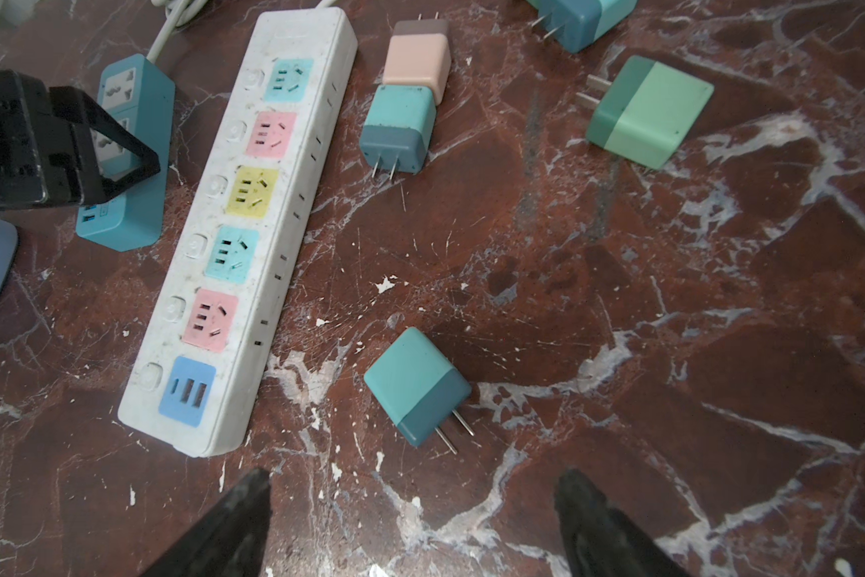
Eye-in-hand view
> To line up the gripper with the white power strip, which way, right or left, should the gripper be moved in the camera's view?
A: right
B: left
B: left
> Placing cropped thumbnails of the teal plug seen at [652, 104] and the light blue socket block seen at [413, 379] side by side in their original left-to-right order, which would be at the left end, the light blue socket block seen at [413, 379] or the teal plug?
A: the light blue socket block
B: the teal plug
A: the light blue socket block
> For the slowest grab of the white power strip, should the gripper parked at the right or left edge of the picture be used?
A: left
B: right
B: right
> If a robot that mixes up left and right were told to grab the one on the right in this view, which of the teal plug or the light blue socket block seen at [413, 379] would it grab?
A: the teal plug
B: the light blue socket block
B: the light blue socket block
